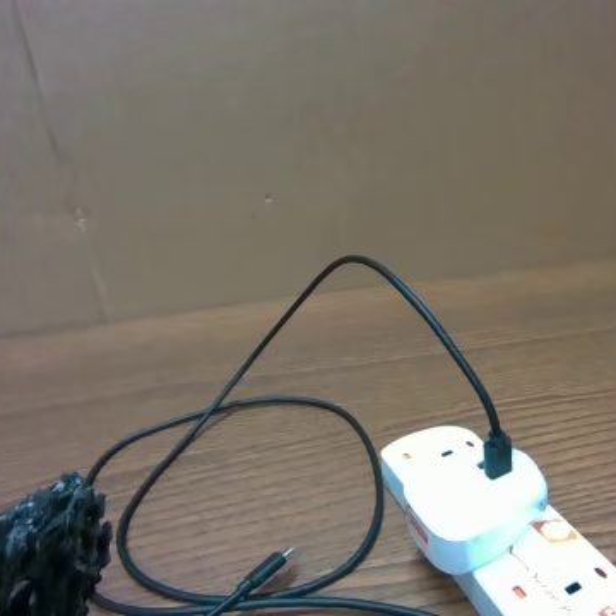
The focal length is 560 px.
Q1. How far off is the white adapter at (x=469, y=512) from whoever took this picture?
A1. 0.258 meters

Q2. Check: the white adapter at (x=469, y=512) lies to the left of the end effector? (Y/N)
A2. N

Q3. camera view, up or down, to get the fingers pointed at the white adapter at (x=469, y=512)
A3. down

